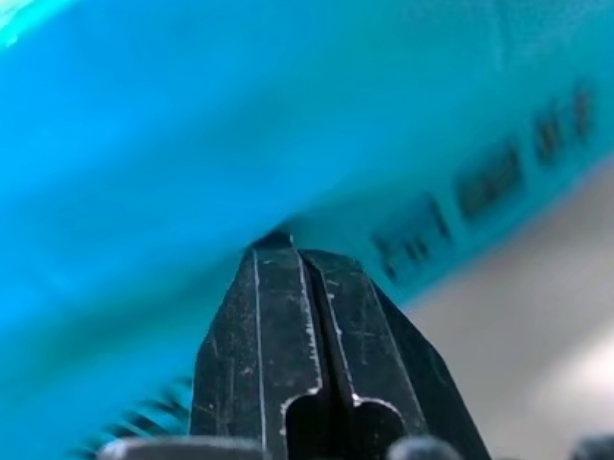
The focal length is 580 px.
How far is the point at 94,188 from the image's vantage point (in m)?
0.075

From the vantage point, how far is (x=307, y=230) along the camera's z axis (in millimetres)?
97

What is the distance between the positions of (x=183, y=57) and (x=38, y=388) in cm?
5.9

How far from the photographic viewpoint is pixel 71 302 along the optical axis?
8.4cm

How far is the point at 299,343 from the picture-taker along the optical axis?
0.066m

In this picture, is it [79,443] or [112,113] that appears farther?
[79,443]

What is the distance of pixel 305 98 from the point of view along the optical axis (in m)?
0.081

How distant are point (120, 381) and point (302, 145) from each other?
0.052 meters

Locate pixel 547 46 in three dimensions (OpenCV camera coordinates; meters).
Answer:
(0.039, -0.030, 0.099)

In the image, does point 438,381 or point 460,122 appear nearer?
point 438,381

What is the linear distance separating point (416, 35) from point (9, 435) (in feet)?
0.301

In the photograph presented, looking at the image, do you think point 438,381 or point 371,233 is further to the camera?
point 371,233

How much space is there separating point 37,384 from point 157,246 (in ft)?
0.105

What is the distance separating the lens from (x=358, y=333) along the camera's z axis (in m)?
0.070

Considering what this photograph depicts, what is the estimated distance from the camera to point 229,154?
0.265 ft

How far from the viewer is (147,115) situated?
0.073 m

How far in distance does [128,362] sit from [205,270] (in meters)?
0.022

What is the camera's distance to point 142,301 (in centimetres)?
8.9

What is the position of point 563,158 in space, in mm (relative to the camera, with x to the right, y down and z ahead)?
(51, -14, 121)

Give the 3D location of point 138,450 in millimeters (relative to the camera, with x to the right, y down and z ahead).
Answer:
(-14, 19, 48)

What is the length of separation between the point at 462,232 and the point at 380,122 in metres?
0.040
